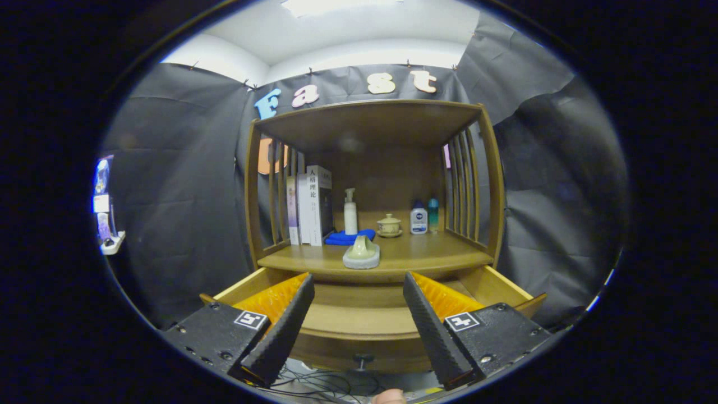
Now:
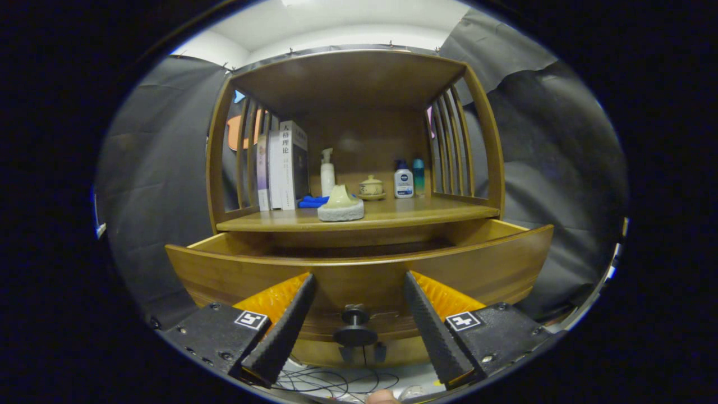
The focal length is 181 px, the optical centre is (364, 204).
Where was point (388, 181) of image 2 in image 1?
[404, 219]
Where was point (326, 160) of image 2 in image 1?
[349, 199]
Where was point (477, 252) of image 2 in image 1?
hidden
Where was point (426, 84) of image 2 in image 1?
[442, 128]
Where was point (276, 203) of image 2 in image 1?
[305, 239]
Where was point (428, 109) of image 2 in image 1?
[445, 146]
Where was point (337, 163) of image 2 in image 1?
[359, 201]
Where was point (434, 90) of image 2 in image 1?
[450, 131]
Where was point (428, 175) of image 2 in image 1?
[441, 213]
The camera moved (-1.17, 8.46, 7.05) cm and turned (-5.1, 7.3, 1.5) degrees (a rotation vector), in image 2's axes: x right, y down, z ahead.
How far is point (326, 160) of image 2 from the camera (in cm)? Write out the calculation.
In image 1: (349, 199)
Lens distortion: too large to triangulate
Estimated depth ~ 56.0 cm
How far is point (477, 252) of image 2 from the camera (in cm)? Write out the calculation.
In image 1: hidden, so can't triangulate
Estimated depth ~ 14.5 cm
